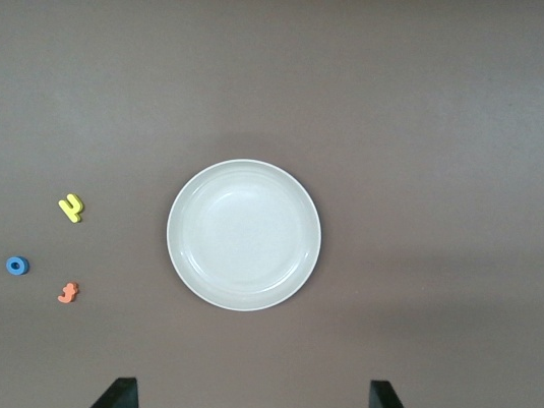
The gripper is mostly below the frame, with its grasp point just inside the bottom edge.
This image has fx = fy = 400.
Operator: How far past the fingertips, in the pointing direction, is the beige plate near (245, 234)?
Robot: about 37 centimetres
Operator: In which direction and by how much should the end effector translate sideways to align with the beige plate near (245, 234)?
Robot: 4 centimetres left
